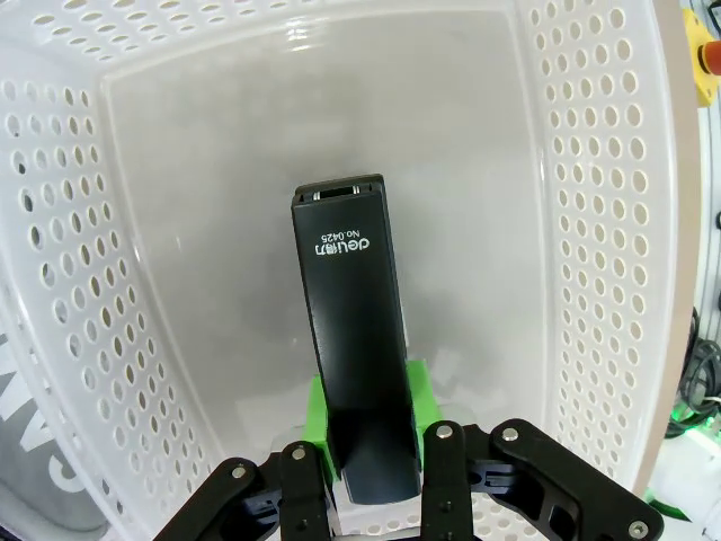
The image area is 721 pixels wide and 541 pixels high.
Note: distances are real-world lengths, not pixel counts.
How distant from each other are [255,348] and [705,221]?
0.509 m

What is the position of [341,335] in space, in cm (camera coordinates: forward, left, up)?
(12.0, 0.6, -1.7)

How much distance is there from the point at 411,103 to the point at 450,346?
113 mm

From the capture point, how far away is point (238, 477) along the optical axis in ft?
0.317

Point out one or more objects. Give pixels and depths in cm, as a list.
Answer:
- stapler (354, 338): 12.0 cm

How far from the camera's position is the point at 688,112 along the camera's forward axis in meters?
0.181

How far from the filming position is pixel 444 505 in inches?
3.08

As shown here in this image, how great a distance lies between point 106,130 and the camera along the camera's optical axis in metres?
0.139

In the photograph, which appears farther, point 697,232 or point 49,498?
point 697,232

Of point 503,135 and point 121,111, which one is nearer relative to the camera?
point 121,111

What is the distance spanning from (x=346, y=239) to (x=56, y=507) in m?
0.163

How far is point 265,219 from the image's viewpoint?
16.3 cm

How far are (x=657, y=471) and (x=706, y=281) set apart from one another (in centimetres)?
28.9

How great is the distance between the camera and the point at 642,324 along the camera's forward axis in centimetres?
13.6

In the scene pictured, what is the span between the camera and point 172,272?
0.162 meters

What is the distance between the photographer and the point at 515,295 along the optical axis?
0.627ft

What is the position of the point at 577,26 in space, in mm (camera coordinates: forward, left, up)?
(123, -84, 98)

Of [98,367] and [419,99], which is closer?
[98,367]
